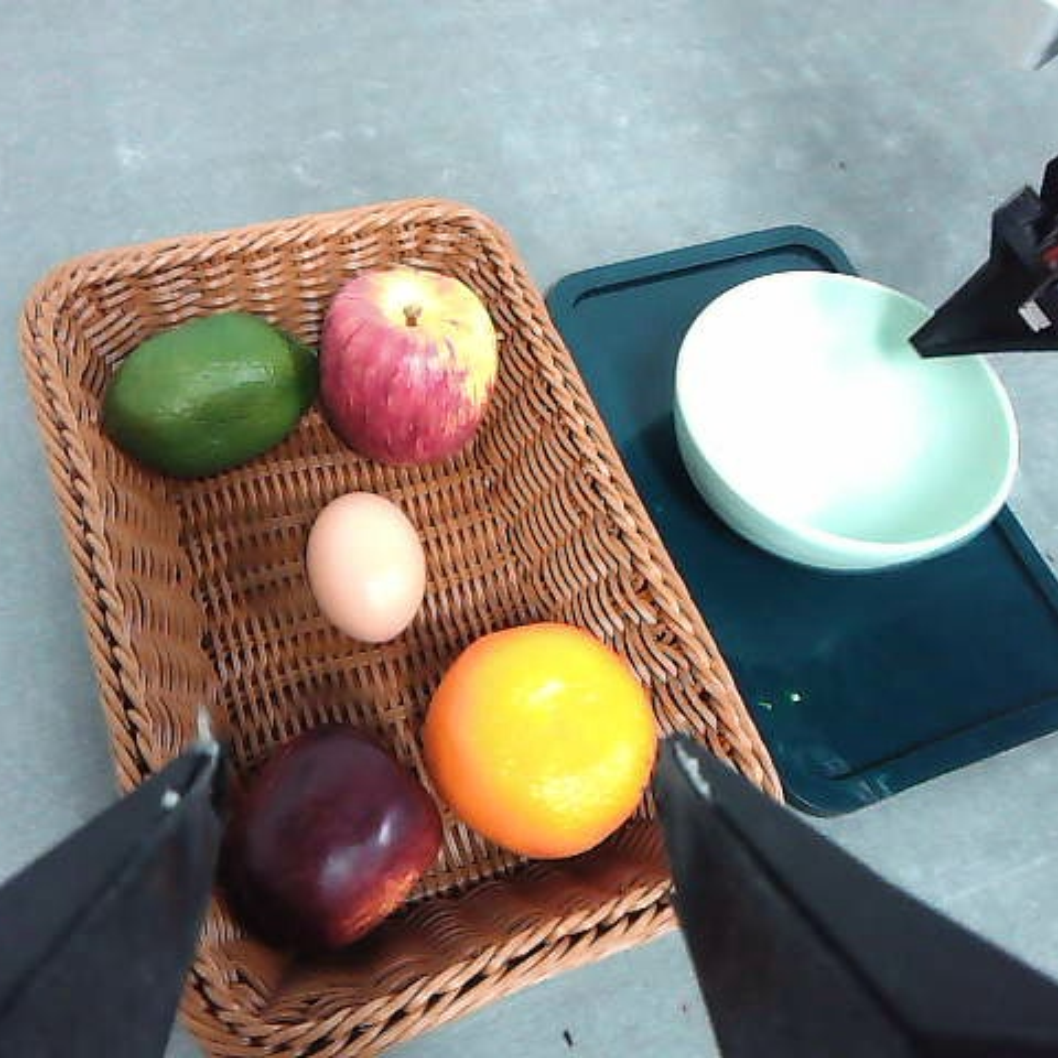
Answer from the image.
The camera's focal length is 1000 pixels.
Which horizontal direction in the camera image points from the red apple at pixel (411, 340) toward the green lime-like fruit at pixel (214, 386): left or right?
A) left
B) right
A)
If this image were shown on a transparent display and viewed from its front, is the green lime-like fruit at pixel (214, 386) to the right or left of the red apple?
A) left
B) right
A)
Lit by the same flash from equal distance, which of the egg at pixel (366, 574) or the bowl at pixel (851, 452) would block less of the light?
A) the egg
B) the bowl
A)
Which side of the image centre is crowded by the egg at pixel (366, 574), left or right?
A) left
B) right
A)
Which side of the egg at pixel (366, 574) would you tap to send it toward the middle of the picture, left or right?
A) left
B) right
A)
